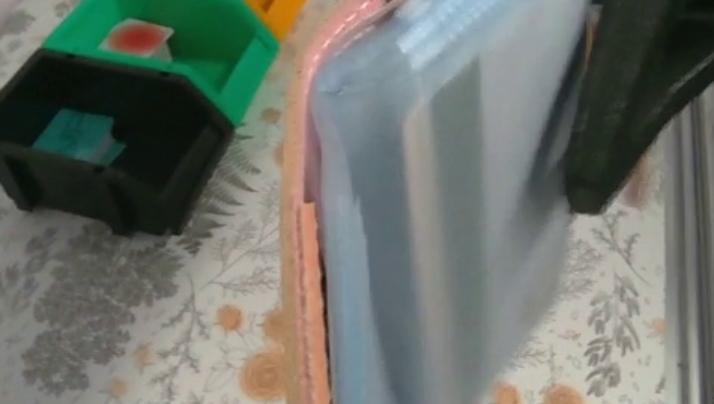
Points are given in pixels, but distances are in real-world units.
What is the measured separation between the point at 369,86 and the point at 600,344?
1.461 ft

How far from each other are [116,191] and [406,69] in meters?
0.43

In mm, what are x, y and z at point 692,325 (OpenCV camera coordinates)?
(246, 91, 489)

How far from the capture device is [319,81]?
82mm

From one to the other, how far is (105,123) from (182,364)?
0.25m

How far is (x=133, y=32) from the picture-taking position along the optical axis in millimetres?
631

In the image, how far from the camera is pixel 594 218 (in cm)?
55.1

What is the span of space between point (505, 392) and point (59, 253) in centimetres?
35.8

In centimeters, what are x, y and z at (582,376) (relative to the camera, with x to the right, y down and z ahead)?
(15.6, 12.2, 45.9)

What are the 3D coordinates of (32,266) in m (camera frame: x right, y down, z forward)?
(-0.258, 0.051, 0.499)

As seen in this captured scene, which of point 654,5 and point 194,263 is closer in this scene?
point 654,5

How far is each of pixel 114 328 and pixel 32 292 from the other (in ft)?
0.25

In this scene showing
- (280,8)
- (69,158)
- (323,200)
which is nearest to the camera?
(323,200)

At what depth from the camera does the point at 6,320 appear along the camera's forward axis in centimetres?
46.7

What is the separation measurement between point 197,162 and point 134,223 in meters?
0.07

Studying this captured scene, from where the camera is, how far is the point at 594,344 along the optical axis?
476mm

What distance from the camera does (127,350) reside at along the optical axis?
1.500 ft

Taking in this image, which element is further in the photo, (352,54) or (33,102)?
(33,102)

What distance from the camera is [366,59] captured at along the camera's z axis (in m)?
0.08

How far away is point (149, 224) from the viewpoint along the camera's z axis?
512 millimetres

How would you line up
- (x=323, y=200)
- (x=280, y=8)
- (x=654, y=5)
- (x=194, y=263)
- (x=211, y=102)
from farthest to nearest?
(x=280, y=8)
(x=211, y=102)
(x=194, y=263)
(x=654, y=5)
(x=323, y=200)

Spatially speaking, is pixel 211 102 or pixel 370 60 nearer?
pixel 370 60

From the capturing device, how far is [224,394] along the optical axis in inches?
17.31
